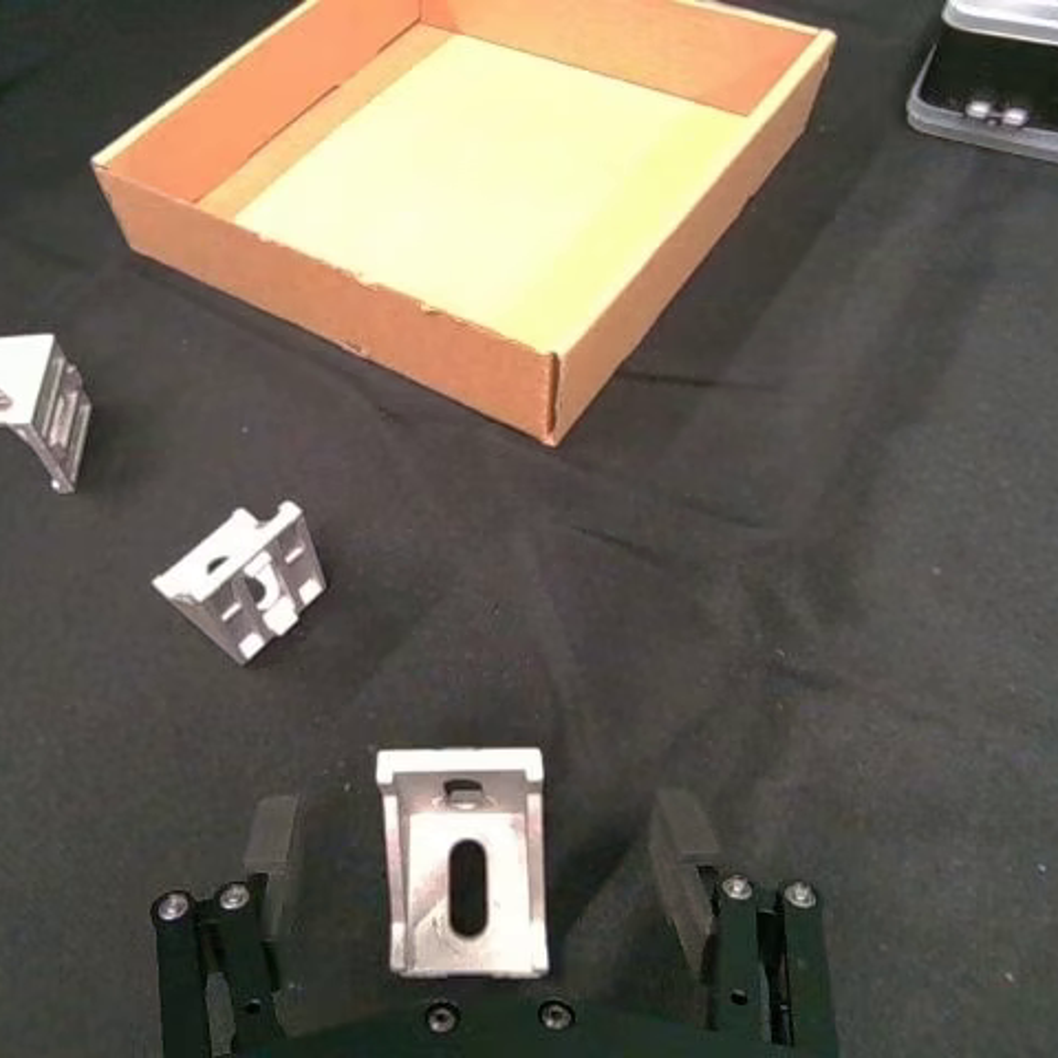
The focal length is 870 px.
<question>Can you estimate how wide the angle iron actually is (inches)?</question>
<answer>1.3 inches</answer>
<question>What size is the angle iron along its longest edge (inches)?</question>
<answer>2.0 inches</answer>
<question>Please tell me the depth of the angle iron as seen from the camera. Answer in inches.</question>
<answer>7.7 inches</answer>
